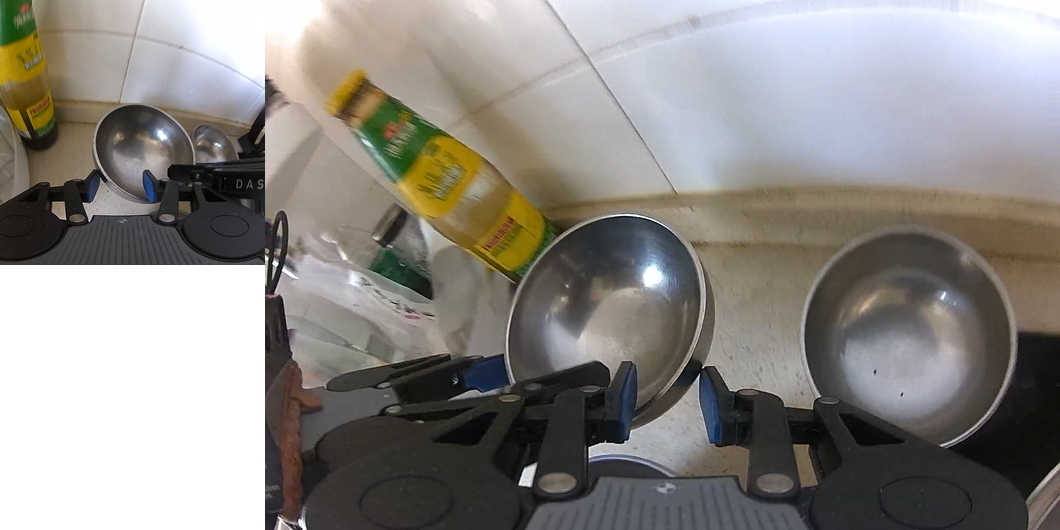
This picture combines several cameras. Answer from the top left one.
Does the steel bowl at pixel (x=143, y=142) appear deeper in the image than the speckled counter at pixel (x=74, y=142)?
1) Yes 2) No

2

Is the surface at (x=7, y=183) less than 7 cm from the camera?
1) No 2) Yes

1

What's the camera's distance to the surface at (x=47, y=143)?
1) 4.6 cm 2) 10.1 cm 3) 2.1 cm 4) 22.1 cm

4

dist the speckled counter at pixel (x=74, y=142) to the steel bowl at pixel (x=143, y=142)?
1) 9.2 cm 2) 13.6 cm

2

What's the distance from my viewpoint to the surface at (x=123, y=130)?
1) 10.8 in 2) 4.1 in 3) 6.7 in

3

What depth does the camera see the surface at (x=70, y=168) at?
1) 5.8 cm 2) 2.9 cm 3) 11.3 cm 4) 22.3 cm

4

